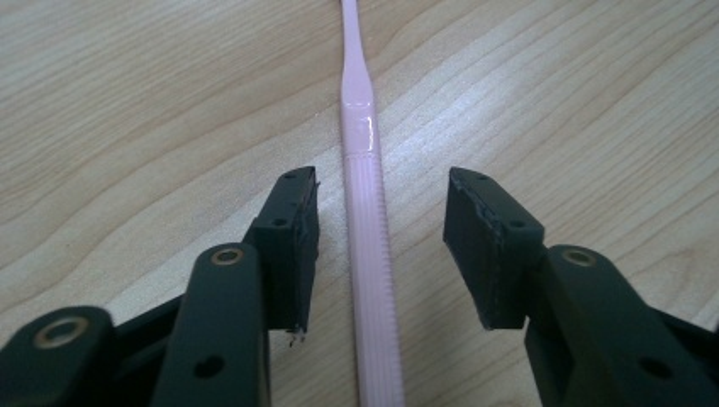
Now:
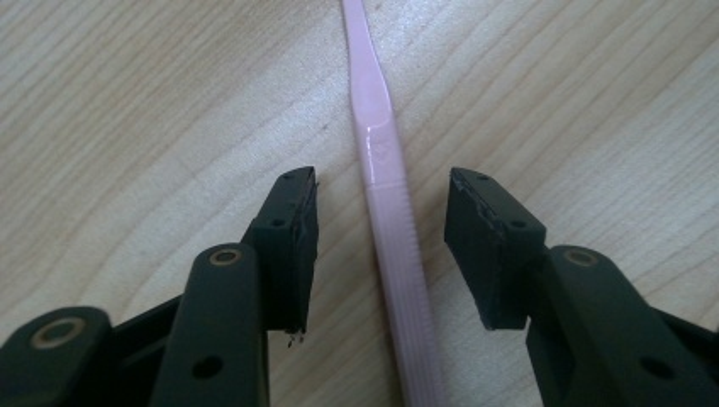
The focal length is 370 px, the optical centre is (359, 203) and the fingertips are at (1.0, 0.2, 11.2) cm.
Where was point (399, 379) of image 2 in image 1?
[365, 378]
